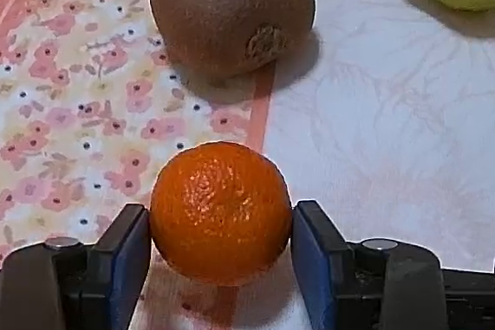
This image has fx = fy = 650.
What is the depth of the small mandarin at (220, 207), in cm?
16.6
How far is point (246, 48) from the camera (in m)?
0.208
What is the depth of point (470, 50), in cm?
22.4
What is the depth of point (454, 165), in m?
0.194
